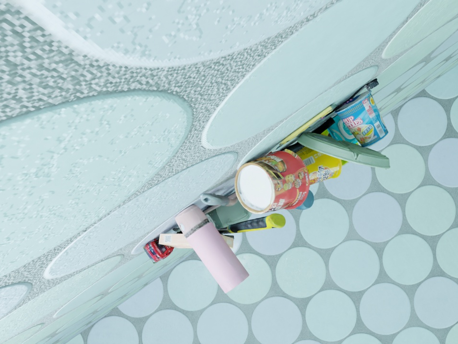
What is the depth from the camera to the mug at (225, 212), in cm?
117.9
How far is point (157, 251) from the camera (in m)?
1.056
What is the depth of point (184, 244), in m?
1.036
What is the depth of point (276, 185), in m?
0.878
